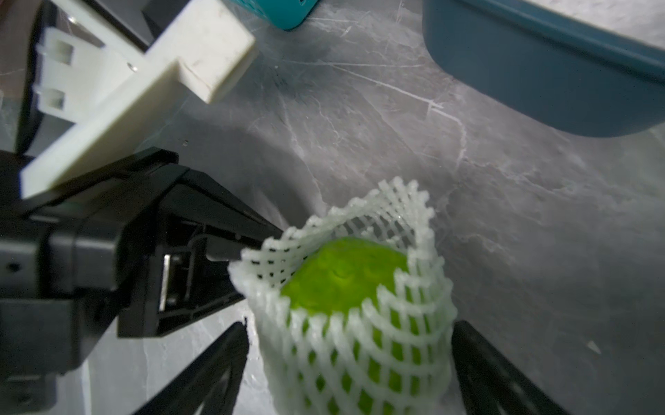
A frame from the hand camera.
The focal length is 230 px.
The blue basket @ (285, 13) sits 20.4cm from the gripper's fingertips.
